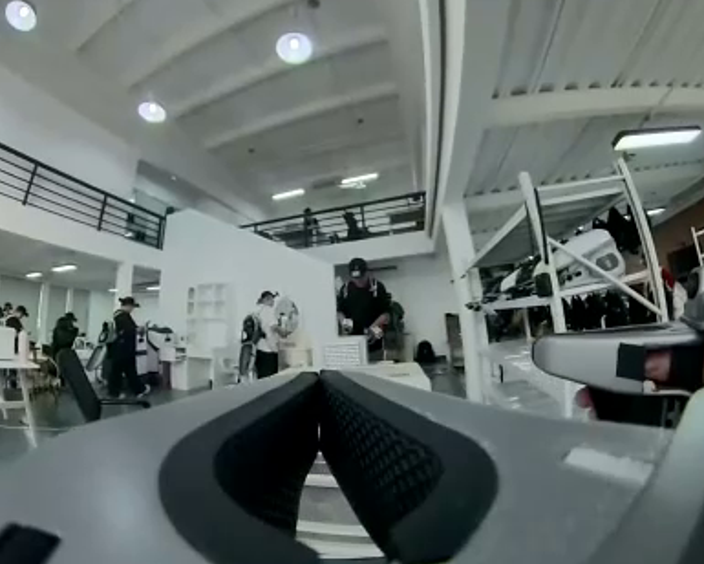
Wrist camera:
How far away from the viewer does the surface at <216, 70> sit in metres? 3.96m.
Estimate depth: the surface at <313, 282>. Measure in metres. 4.72m.
I'd like the distance from the camera to the surface at <531, 163>. Measure in metres. 2.92m.
What's the straight distance from the surface at <86, 387> over to the surface at <189, 374> in metres? 3.58m.
I'm wondering how far the surface at <531, 163> is from the surface at <441, 136>. Measure in metres. 1.48m.
